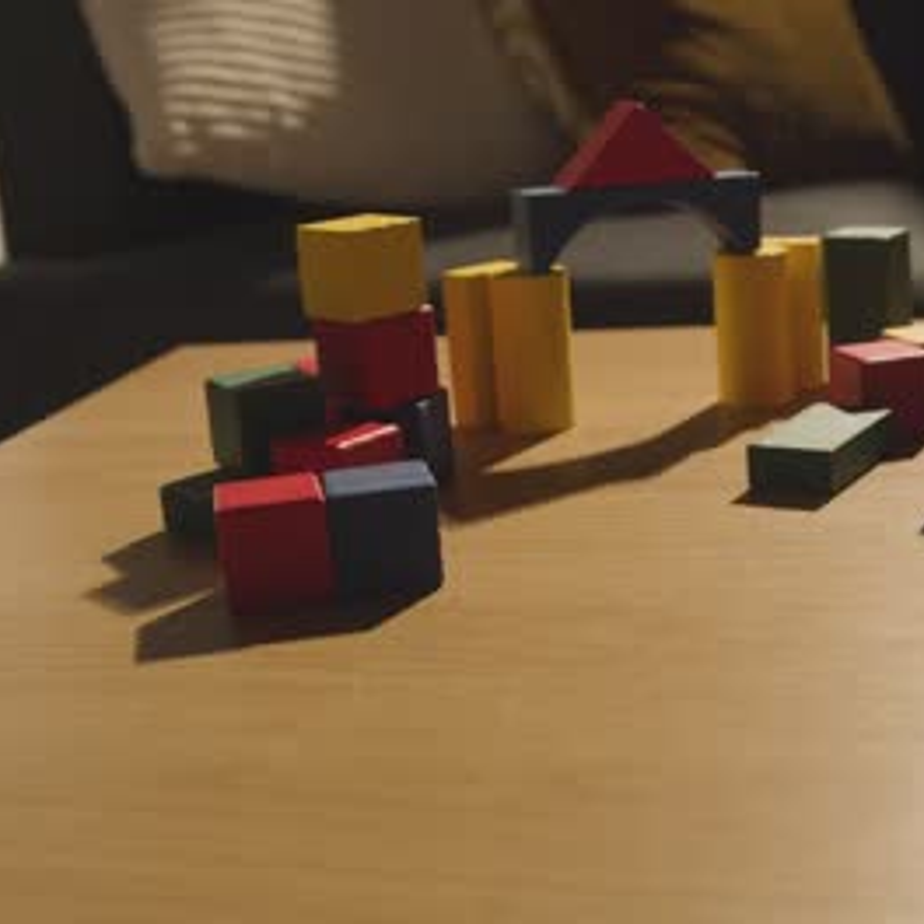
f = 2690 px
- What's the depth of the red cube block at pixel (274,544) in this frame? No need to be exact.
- roughly 64 cm
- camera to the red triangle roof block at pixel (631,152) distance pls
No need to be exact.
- roughly 78 cm
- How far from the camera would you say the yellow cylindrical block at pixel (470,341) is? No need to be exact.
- roughly 79 cm
